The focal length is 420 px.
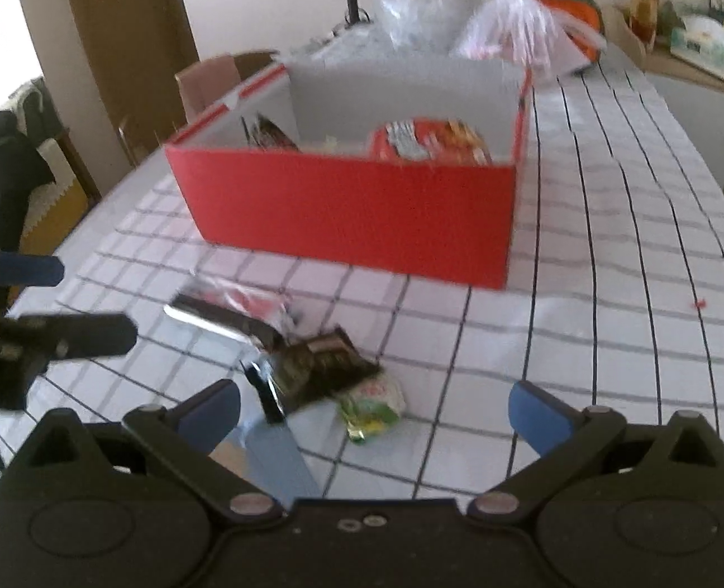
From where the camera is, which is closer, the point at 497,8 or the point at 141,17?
the point at 497,8

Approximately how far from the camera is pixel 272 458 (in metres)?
0.21

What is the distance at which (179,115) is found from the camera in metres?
2.32

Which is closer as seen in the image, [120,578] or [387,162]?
[120,578]

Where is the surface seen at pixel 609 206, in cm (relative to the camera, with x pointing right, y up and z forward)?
(22.3, 7.8, 32.2)

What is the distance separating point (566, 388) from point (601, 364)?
0.102 feet

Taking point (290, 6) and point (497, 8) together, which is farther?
point (290, 6)

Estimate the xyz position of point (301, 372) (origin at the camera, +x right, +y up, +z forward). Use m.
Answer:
(-0.033, -0.043, 0.222)

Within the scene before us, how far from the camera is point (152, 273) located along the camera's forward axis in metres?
0.35

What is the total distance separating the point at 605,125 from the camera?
43.2cm

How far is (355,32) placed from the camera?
794 mm

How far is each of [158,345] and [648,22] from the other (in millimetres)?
981

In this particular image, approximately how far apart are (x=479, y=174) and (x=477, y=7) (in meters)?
0.57

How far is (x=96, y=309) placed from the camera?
0.33 metres

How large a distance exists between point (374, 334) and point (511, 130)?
256 mm

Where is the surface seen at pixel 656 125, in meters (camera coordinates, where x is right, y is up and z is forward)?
(0.398, 0.228, 0.428)

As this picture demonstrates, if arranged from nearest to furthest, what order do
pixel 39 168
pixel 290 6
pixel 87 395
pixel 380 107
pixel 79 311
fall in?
1. pixel 87 395
2. pixel 79 311
3. pixel 380 107
4. pixel 290 6
5. pixel 39 168

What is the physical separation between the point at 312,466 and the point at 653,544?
198mm

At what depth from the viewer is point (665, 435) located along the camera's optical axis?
0.06m

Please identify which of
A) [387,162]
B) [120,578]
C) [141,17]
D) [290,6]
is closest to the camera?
[120,578]

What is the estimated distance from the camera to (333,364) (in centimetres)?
22.9

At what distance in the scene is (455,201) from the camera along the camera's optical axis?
23.0cm

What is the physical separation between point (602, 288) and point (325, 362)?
7.93 inches
